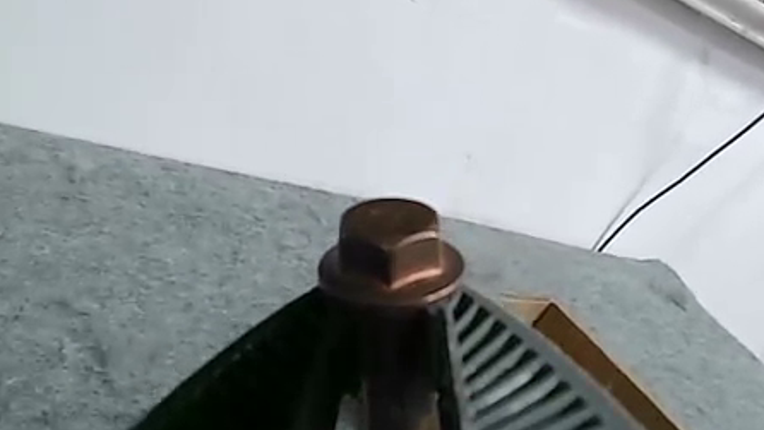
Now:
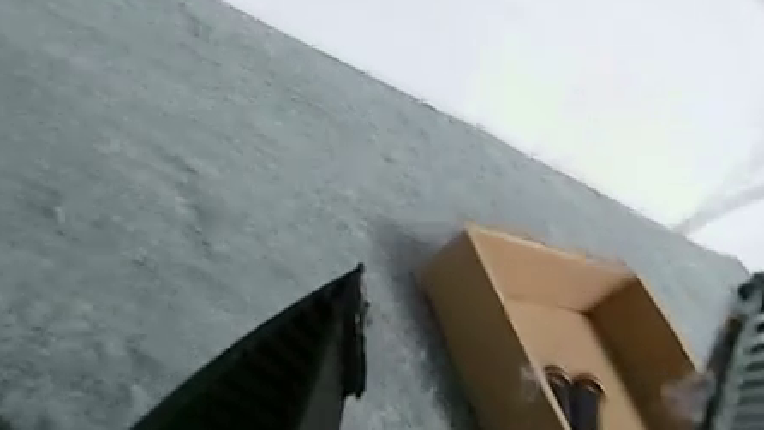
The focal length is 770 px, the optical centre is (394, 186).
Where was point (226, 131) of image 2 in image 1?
[111, 262]
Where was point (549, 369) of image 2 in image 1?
hidden
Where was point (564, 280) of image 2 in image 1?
hidden
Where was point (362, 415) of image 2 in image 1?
out of view
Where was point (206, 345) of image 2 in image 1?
out of view
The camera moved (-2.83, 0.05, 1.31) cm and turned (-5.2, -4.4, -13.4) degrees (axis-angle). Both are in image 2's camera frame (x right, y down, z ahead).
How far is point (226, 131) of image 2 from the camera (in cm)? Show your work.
Match in image 1: (111, 262)
Lens distortion: small
Without the rotation = (111, 262) rotated by (5.2, 4.4, 13.4) degrees = (175, 132)
Shift in x = 175 − 226 = -51 px
Pixels from centre = 175 − 394 = -219 px
Depth = (focal length × move right − pixels from centre × move ahead) / shift = (770 × (-2.83) − (-219) × 1.31) / (-51) = (-2179.1 − (-286.89)) / (-51) = -1892.21 / (-51) = 37.1 cm
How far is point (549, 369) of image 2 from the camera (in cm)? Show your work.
Match in image 1: hidden, so can't triangulate
Estimated depth ≈ 38.0 cm
